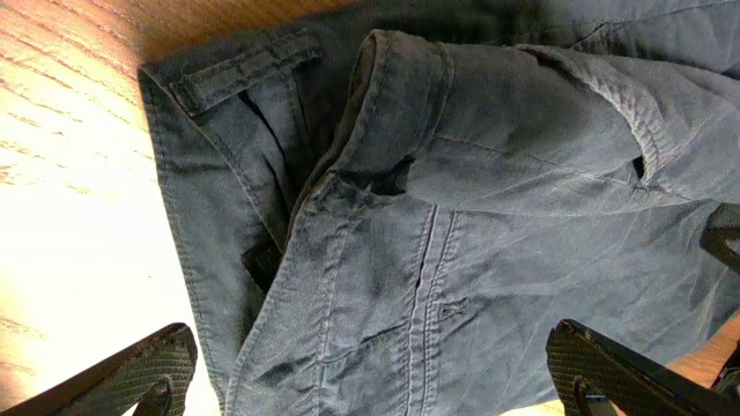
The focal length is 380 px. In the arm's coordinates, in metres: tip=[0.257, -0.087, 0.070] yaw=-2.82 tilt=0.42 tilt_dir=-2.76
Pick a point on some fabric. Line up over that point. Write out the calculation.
Fabric: pixel (476, 188)
Where the gripper would land: (315, 248)
Error right in the picture ≈ 0.065 m
Error up in the picture ≈ 0.016 m
Picture right, in the arm's axes = (cos(yaw), sin(yaw)) = (cos(-2.82), sin(-2.82)) = (-0.949, -0.316)
Picture up, in the arm's axes = (-sin(yaw), cos(yaw)) = (0.316, -0.949)
Move = error right × picture right + error up × picture up = 0.065 × (-0.949, -0.316) + 0.016 × (0.316, -0.949) = (-0.057, -0.036) m
Target = tip + move = (0.257, -0.087) + (-0.057, -0.036) = (0.200, -0.123) m
Length of the move = √((-0.057)² + (-0.036)²) = 0.067 m
Lined up before the move (within 0.02 m)? 0.067 ≥ 0.02, so no
